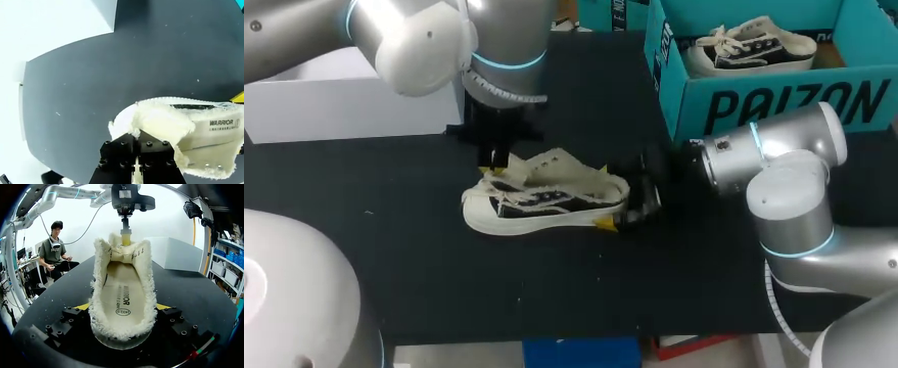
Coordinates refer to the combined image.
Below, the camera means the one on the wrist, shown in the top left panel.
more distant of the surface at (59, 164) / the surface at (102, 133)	the surface at (59, 164)
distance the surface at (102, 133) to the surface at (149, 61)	16 cm
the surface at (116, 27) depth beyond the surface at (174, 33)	4 cm
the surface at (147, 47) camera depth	20 cm
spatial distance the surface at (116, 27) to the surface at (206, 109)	24 cm
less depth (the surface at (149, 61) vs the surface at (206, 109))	the surface at (206, 109)
